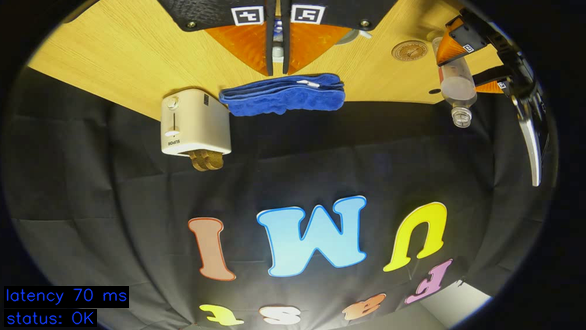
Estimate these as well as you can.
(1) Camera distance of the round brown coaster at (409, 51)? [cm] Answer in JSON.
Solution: {"answer_cm": 27.4}
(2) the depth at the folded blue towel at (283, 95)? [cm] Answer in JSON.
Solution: {"answer_cm": 46.4}
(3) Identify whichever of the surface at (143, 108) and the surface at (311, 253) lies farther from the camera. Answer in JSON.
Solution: {"answer": "surface at (311, 253)"}
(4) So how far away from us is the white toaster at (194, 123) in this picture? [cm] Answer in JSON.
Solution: {"answer_cm": 37.5}
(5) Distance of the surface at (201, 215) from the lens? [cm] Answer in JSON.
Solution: {"answer_cm": 63.4}
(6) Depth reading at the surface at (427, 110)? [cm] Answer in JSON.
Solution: {"answer_cm": 63.6}
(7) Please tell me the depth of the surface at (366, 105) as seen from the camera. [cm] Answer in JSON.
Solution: {"answer_cm": 64.4}
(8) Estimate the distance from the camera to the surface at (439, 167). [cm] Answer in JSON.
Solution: {"answer_cm": 61.7}
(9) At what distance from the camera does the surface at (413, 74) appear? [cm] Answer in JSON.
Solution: {"answer_cm": 39.6}
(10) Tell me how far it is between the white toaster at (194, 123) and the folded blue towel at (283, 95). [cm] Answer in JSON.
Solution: {"answer_cm": 24.3}
